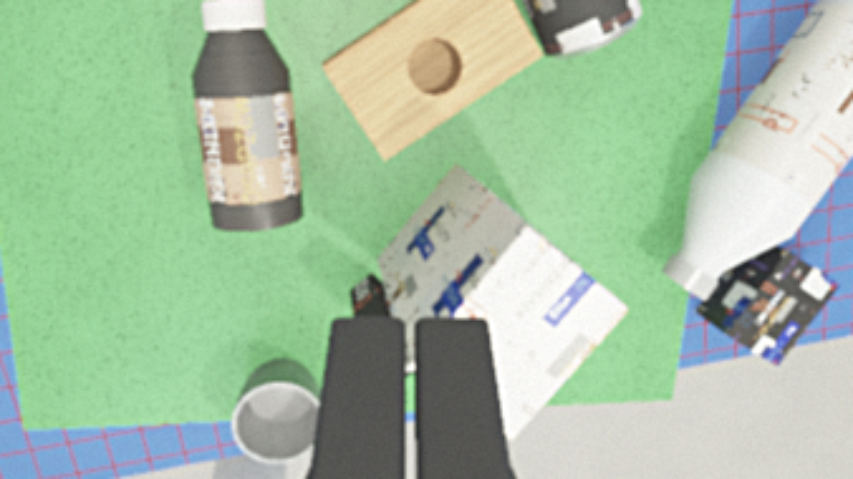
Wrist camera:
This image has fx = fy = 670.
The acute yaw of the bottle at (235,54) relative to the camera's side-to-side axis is 87°.
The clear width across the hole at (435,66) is 1.1 inches.
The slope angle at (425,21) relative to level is 1°.
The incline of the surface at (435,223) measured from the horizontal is 90°.
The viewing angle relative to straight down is 19°.
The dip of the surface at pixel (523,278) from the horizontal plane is 0°.
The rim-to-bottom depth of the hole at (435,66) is 1.1 inches.
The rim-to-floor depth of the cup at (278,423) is 1.4 inches.
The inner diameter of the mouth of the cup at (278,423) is 1.9 inches.
